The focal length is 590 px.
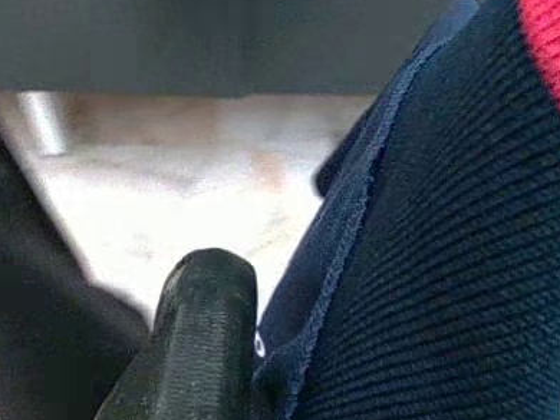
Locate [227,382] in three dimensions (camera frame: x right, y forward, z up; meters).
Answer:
(-0.006, 0.062, -0.019)

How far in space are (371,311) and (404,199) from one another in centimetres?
1.3

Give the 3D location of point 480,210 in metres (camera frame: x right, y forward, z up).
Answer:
(0.020, 0.057, 0.000)

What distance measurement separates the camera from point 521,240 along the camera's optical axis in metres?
0.055

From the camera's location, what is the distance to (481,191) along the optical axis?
0.187 feet

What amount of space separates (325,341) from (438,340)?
16mm

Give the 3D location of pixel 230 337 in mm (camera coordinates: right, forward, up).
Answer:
(-6, 68, -15)

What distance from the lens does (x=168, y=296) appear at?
0.079 meters

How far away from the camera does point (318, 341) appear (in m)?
0.070

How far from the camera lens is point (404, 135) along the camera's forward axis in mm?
71

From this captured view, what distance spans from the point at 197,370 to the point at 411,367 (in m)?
0.023

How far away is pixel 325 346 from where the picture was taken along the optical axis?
6.7 centimetres

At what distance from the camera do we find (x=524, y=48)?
0.193 ft

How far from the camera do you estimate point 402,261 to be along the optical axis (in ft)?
0.200

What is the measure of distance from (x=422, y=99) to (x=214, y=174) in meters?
1.013

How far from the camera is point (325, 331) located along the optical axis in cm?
6.9

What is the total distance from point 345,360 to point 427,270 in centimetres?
1.4
